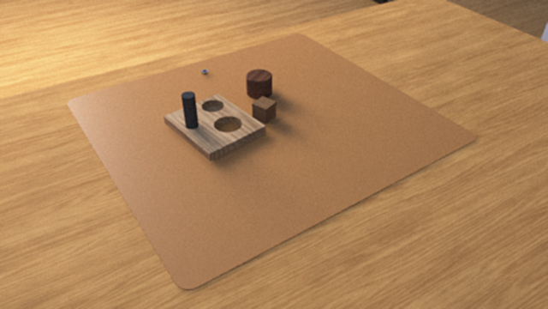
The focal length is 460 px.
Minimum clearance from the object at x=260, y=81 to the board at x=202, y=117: 3.9 cm
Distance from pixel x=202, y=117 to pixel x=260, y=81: 10.3 cm
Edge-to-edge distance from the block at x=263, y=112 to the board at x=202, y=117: 0.8 cm
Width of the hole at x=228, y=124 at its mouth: 3.8 cm
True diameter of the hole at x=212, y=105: 3.2 cm
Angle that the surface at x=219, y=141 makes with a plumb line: 90°
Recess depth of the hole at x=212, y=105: 1.1 cm
